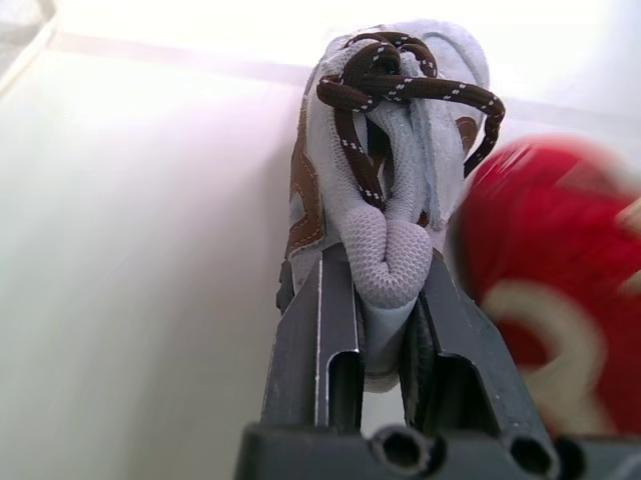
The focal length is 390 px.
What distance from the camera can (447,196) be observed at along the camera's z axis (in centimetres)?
9.0

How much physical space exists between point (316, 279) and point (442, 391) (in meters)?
0.029

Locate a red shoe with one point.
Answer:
(547, 261)

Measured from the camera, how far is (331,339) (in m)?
0.062

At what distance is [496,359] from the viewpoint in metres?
0.061

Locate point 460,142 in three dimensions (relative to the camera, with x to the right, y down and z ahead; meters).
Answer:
(0.034, -0.024, 0.097)

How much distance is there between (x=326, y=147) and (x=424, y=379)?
0.184 feet

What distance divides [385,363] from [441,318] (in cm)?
1.7

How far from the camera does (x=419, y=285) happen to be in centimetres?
7.0

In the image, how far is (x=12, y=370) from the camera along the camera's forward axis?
13.1cm

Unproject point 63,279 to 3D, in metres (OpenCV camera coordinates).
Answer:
(-0.100, 0.016, 0.149)

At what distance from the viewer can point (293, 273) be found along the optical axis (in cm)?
9.9

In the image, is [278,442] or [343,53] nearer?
[278,442]

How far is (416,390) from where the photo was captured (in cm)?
6.7

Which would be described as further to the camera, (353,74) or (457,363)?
(353,74)

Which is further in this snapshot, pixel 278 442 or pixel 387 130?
pixel 387 130

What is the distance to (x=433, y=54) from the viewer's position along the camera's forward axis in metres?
0.110

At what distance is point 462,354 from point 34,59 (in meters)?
0.252
